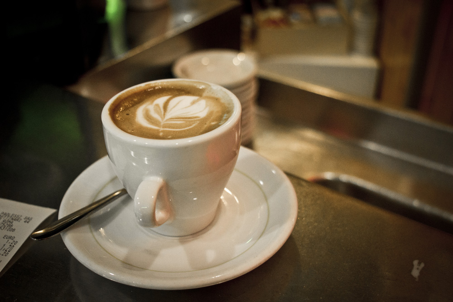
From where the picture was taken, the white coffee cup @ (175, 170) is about 32.1 centimeters away.
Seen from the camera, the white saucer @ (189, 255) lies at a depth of 33.7 centimeters.
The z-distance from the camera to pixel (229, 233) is 35.4 centimeters.
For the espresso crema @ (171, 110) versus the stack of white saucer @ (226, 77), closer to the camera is the espresso crema.
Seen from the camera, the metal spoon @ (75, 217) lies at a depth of 33.9 centimeters.
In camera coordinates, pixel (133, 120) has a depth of 34.5 centimeters.
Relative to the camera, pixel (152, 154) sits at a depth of 31.6 centimeters.
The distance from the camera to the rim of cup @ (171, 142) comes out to 31.4 centimeters.
